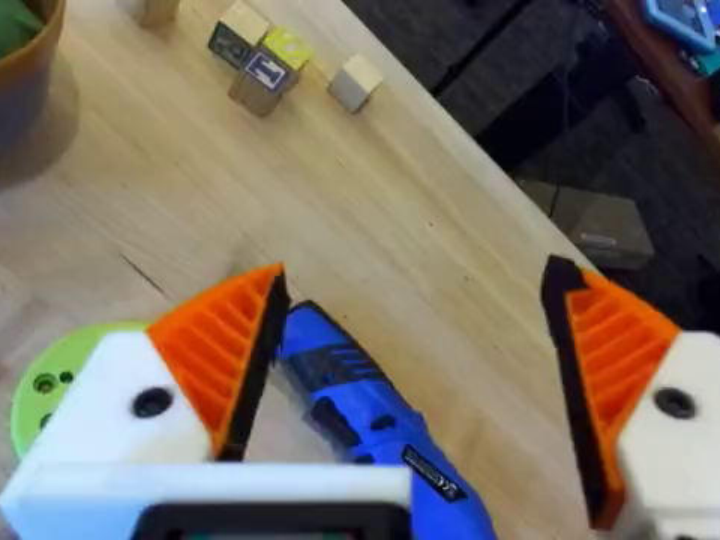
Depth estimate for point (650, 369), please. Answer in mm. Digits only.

124

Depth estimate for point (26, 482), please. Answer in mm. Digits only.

101

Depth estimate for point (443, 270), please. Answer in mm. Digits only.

451

